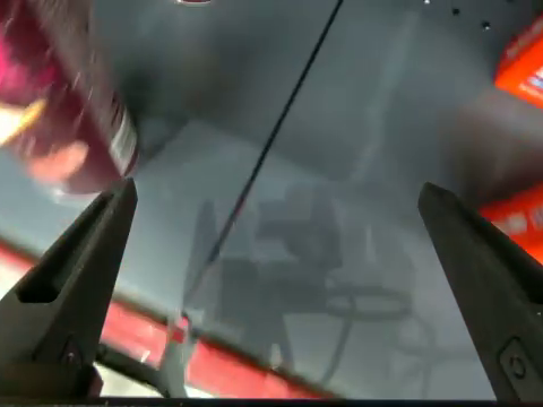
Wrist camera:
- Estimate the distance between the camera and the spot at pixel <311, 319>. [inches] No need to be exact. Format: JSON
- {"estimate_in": 9}
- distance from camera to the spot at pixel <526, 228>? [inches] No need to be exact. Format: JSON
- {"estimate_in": 8}
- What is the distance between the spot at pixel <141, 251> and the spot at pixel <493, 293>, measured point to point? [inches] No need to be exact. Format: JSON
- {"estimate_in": 8}
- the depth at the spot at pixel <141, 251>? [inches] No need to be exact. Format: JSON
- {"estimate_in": 9}
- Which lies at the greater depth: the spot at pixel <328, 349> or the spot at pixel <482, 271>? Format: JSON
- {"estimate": "spot at pixel <328, 349>"}
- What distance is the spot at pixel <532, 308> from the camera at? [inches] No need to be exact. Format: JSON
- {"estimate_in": 3}
